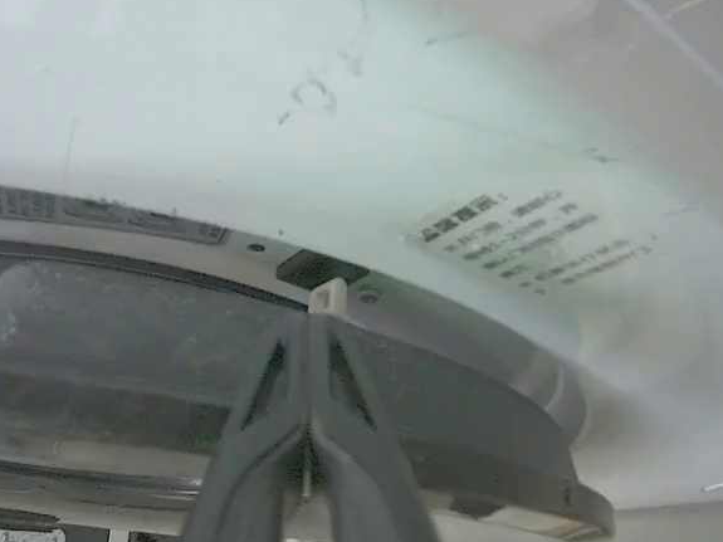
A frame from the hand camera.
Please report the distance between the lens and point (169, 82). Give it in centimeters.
Its depth is about 8.3 cm.
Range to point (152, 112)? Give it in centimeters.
It's roughly 8.8 cm from the lens.
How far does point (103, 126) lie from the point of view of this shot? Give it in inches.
Its depth is about 3.6 in.
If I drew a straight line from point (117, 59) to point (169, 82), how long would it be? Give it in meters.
My estimate is 0.007 m.
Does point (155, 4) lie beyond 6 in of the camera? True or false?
false
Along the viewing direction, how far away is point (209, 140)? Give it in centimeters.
Approximately 9.4 cm.
